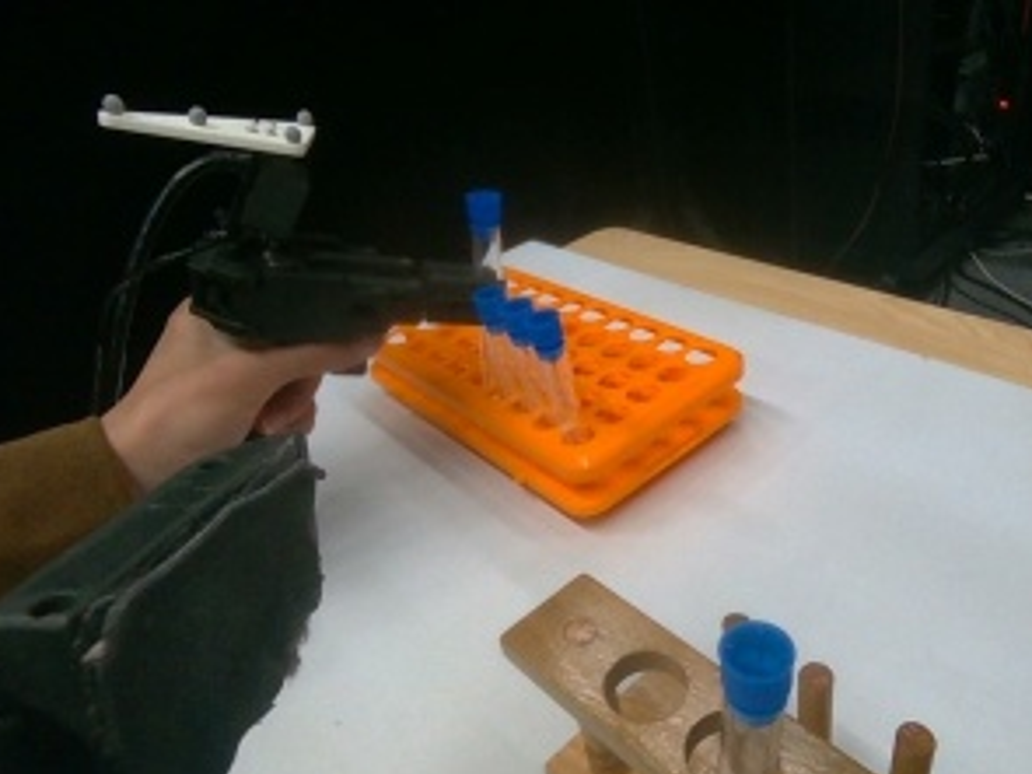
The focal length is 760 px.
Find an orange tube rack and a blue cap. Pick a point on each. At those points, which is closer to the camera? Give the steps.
Orange tube rack: pixel (655, 376), depth ≈ 40.7 cm
Blue cap: pixel (753, 649), depth ≈ 16.6 cm
Compare the depths: 16.6 < 40.7
Closer to the camera: blue cap
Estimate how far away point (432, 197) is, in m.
1.348
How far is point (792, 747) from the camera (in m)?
0.186
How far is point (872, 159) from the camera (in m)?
1.546
